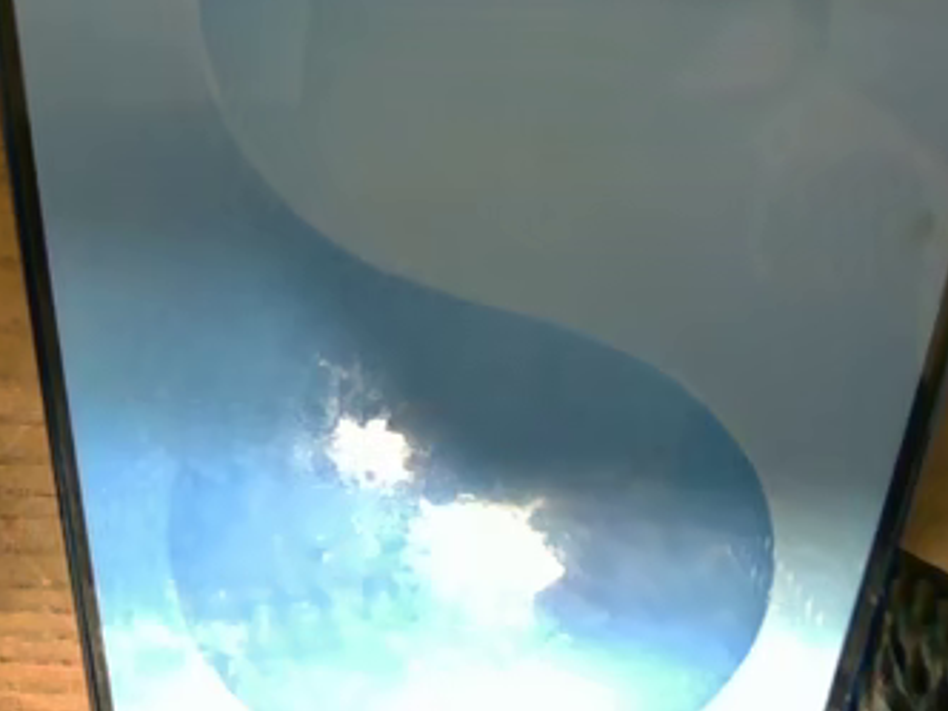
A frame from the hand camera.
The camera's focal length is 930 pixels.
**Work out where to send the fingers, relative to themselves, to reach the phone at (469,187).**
right 0.7 cm, up 4.6 cm, back 0.2 cm

